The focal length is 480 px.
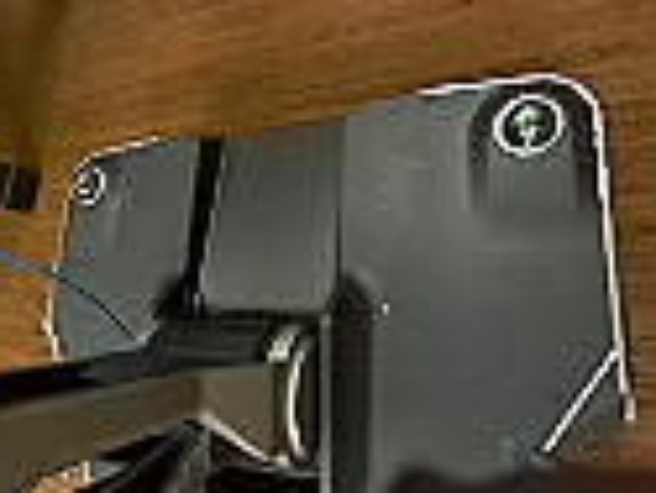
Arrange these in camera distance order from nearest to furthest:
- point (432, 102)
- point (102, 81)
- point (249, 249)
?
point (432, 102) → point (249, 249) → point (102, 81)

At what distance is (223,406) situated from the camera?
0.326 metres

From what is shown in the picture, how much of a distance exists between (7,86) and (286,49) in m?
0.763

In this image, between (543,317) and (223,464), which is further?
(543,317)

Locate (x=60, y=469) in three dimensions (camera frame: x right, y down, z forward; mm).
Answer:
(-128, 107, 216)

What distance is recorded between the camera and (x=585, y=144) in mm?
426

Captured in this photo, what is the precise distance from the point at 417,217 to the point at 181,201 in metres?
0.291

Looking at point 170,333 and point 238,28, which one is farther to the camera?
point 238,28

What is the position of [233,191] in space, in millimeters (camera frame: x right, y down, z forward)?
(-121, -71, 598)

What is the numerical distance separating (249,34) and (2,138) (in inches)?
26.88

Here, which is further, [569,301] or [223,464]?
[569,301]

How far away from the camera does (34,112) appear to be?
3.092 ft

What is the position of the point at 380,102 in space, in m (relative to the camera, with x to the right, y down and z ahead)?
(0.053, -0.150, 0.499)

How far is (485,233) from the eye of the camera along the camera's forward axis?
0.440 metres

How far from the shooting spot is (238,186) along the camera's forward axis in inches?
23.52

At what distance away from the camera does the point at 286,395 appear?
37.7cm

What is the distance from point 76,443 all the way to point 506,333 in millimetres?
340

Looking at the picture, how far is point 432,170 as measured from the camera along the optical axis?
46.6cm

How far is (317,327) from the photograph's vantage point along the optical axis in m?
0.426

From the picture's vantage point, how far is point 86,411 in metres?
0.229

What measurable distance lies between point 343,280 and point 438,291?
0.089 m

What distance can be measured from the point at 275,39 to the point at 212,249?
1.136 feet

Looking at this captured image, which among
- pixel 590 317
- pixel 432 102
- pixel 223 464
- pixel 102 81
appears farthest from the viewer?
pixel 102 81
